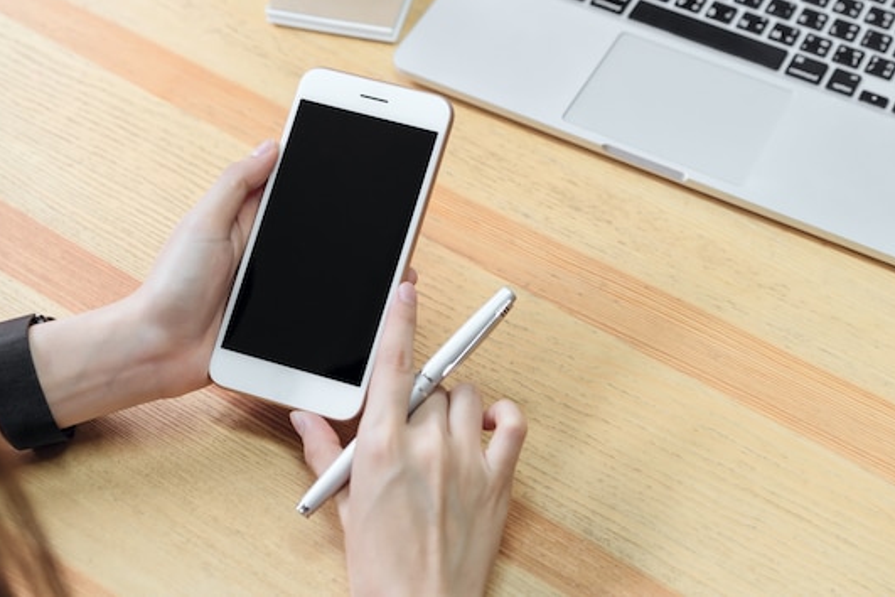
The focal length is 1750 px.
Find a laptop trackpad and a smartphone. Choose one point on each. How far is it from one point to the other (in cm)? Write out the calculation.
Laptop trackpad: pixel (678, 110), depth ~ 89.1 cm
Smartphone: pixel (329, 242), depth ~ 79.7 cm
Offset in the image plane ~ 18.1 cm
Depth offset = 89.1 - 79.7 = 9.4 cm
Distance = sqrt(offset in the image plane**2 + depth offset**2) = sqrt(18.1**2 + 9.4**2) = 20.4 cm
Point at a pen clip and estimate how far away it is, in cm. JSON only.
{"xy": [479, 338], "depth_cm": 78.6}
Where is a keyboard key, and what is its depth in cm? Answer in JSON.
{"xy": [708, 34], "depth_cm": 91.4}
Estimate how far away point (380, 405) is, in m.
0.754
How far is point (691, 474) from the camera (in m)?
0.787
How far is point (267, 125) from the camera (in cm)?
89.9
